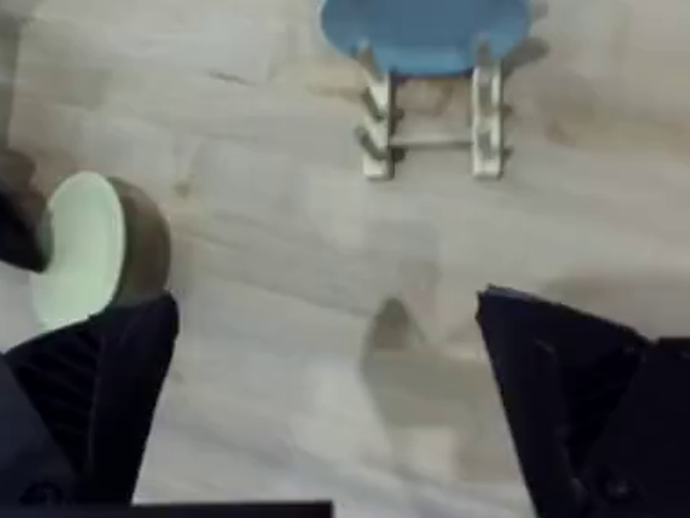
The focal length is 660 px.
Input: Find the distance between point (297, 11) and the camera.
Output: The range from the camera to point (297, 11) is 17.7 in.
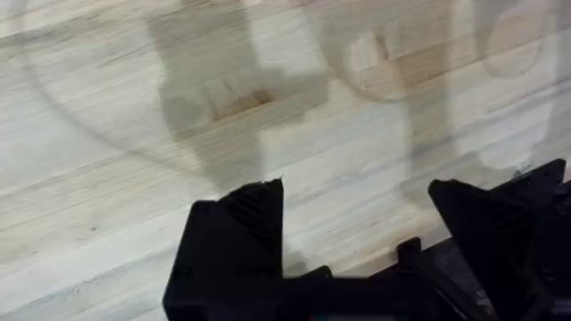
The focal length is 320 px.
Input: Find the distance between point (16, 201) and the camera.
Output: The range from the camera to point (16, 201) is 13.8 in.
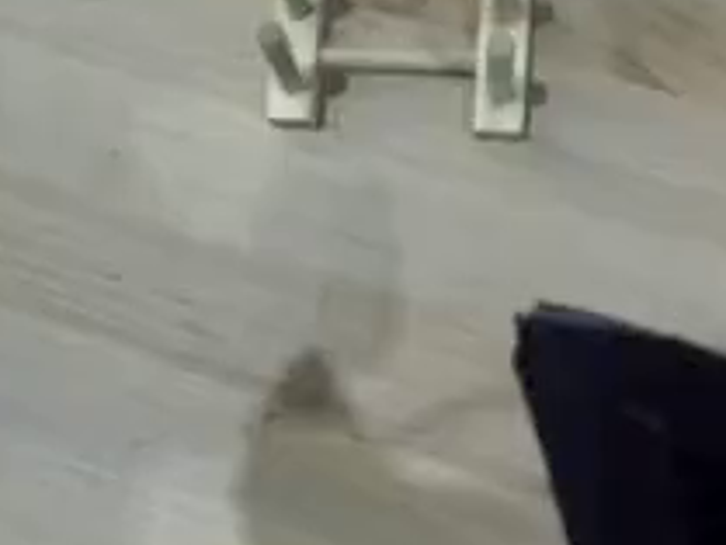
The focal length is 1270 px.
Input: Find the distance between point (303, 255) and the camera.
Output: The range from the camera to point (303, 255) is 16.8 in.
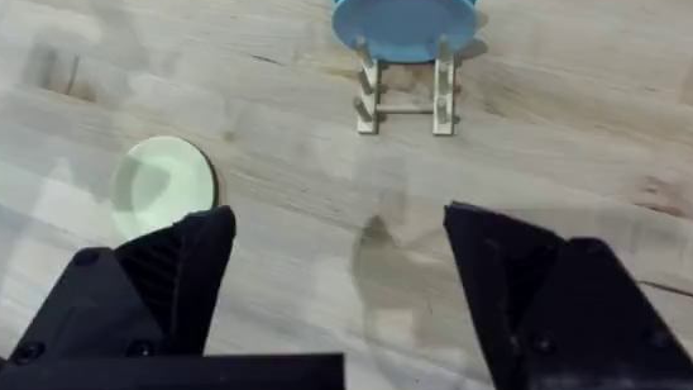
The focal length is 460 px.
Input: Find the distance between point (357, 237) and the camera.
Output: The range from the camera to point (357, 237) is 16.8 in.
